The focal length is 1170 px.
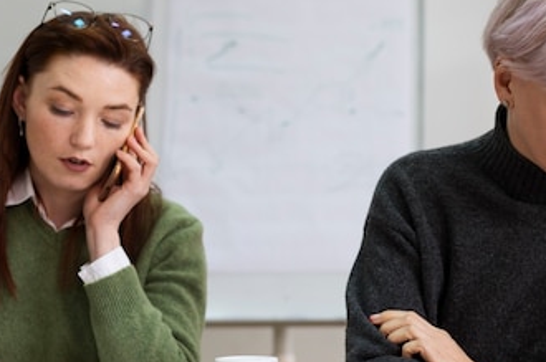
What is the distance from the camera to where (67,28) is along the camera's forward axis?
6.55 feet

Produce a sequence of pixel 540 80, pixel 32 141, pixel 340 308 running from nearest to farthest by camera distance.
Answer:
pixel 540 80 → pixel 32 141 → pixel 340 308

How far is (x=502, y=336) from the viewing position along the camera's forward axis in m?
1.70

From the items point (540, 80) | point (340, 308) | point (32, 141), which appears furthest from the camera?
point (340, 308)

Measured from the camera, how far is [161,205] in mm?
2059

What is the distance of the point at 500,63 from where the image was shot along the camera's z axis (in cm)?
166

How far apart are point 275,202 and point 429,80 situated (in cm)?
51

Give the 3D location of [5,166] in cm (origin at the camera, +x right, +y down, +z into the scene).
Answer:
(-45, -2, 204)

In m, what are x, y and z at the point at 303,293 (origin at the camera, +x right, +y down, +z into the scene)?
(0.08, 0.28, 2.97)

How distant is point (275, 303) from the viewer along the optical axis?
2.97 metres

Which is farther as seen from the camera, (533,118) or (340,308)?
(340,308)

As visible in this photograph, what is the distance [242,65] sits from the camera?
3044mm

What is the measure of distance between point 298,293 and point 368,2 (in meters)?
0.77

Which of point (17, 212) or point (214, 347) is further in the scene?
point (214, 347)

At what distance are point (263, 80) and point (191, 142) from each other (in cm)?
25

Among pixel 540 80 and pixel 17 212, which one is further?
pixel 17 212

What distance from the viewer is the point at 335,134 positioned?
2.99m

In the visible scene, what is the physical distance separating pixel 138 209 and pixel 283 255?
1002 millimetres

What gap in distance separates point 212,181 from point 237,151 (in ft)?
0.32

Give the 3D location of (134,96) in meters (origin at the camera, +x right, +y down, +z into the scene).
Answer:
(-0.23, -0.14, 2.02)

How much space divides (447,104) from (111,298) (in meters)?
1.41

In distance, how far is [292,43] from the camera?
120 inches

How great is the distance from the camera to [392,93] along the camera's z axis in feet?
9.80
